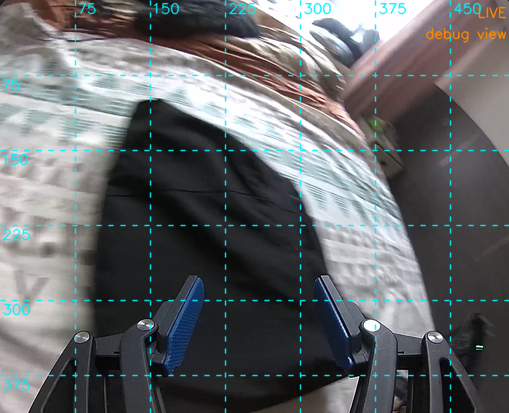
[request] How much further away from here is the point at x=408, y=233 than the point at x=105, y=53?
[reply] 99 centimetres
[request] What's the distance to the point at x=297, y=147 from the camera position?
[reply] 56 centimetres
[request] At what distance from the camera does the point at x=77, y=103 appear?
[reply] 28 centimetres
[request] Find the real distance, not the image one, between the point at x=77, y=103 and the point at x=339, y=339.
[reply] 45 centimetres
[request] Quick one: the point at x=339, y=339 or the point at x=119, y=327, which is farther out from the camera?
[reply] the point at x=119, y=327
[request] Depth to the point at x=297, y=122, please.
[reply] 63 centimetres
